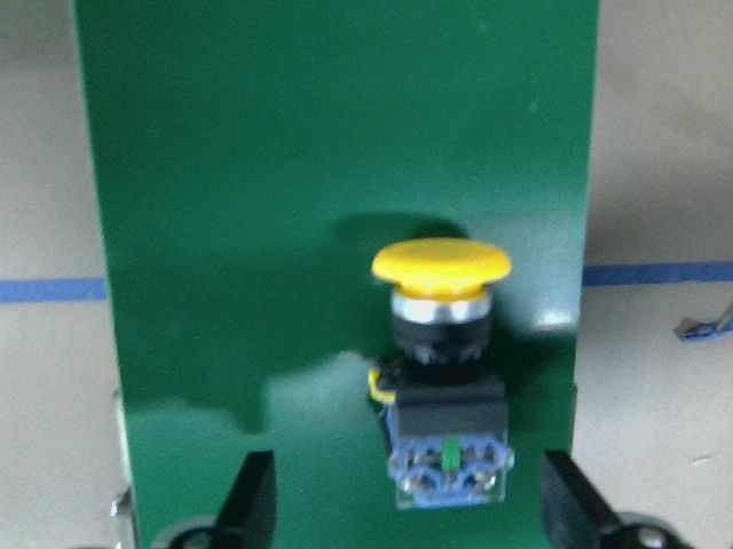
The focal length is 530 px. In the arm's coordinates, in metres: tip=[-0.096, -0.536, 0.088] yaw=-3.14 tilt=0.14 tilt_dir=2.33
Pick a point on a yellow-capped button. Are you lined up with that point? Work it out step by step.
Yellow-capped button: at (441, 269)
Spot straight below the gripper: (410, 466)
Gap right in the picture ≈ 0.008 m
Gap up in the picture ≈ 0.061 m
Picture right, in the arm's axes = (cos(yaw), sin(yaw)) = (cos(-3.14), sin(-3.14)) = (-1.000, -0.002)
Picture up, in the arm's axes = (-sin(yaw), cos(yaw)) = (0.002, -1.000)
Move = gap right × picture right + gap up × picture up = 0.008 × (-1.000, -0.002) + 0.061 × (0.002, -1.000) = (-0.008, -0.061) m
New position = tip + move = (-0.096, -0.536) + (-0.008, -0.061) = (-0.104, -0.597) m
Length of the move = √((-0.008)² + (-0.061)²) = 0.062 m
Lined up (within 0.02 m)? 0.062 ≥ 0.02, so no
